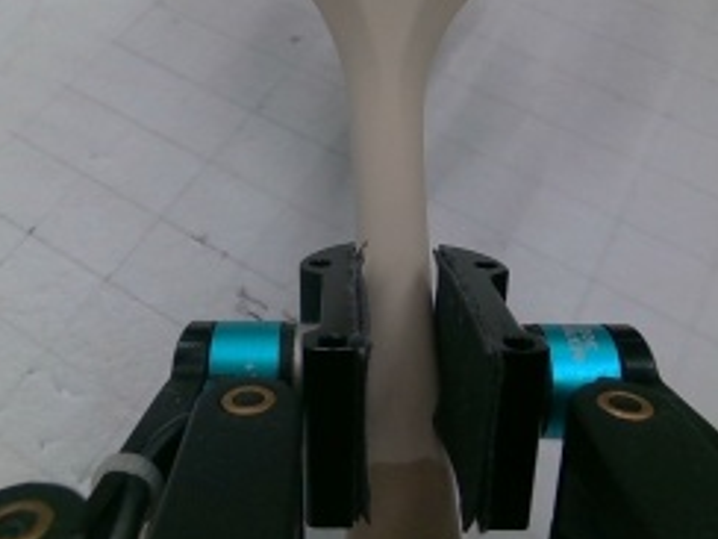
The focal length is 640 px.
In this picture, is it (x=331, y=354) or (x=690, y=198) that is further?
(x=690, y=198)

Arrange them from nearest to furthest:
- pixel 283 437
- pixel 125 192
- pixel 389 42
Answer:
1. pixel 283 437
2. pixel 389 42
3. pixel 125 192

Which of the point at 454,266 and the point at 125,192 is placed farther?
the point at 125,192

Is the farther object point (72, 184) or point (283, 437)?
point (72, 184)

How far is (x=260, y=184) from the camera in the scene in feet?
0.520

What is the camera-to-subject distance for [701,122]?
177 mm

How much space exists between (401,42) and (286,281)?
0.057m

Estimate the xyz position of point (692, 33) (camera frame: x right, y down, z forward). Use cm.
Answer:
(9.9, -7.0, 19.3)

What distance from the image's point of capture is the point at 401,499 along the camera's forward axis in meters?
0.082

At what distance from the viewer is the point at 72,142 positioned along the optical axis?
161 mm

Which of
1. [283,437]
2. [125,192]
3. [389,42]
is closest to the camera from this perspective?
[283,437]

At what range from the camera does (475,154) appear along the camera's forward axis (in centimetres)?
16.7

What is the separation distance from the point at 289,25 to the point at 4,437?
13.1 centimetres

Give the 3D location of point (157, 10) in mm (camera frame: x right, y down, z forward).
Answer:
(-59, -76, 185)

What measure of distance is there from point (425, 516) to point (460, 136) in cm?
11.2

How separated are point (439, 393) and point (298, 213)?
0.076m

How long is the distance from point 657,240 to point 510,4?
0.086 m

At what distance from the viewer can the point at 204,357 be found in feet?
0.249

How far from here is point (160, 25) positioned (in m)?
0.182

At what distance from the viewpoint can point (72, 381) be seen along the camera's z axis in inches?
5.21

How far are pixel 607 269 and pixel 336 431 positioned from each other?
10.3 centimetres

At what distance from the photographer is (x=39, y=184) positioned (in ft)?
0.507

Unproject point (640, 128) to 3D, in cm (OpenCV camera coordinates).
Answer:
(7.6, -3.8, 17.5)
